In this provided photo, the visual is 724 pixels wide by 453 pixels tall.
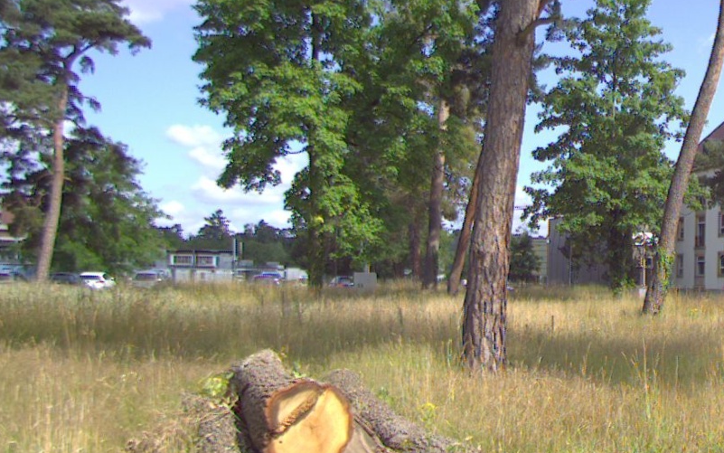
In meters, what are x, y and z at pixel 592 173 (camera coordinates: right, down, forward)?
(9.02, -2.07, 34.31)

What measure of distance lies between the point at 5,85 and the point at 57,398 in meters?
35.7

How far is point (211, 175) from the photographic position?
117 ft

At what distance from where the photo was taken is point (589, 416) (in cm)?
633

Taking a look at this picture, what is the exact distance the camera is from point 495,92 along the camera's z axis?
9.21 m

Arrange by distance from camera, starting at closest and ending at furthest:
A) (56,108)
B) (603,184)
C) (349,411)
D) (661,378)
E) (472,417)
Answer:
(349,411)
(472,417)
(661,378)
(603,184)
(56,108)

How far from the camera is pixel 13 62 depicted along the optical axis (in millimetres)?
38768

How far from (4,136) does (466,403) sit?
40.9 meters

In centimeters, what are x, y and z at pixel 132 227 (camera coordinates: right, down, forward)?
(-1487, 18, 6520)

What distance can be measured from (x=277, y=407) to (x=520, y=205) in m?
35.4

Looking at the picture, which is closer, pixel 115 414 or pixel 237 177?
pixel 115 414

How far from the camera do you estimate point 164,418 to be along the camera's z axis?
5326 millimetres

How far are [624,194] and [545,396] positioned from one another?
29.0 metres

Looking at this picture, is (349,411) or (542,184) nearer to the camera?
(349,411)

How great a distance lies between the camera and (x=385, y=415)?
537cm

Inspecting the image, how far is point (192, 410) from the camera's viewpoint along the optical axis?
5.58m

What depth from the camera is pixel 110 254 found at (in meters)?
70.9

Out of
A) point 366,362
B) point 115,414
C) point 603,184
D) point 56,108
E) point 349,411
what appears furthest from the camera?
point 56,108

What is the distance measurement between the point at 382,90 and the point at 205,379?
27.9 metres

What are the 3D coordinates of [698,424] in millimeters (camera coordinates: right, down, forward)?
(2405, 1369, 6043)

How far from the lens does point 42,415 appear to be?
5.16 meters

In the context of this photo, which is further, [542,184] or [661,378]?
[542,184]

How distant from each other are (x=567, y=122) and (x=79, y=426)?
33.1 metres
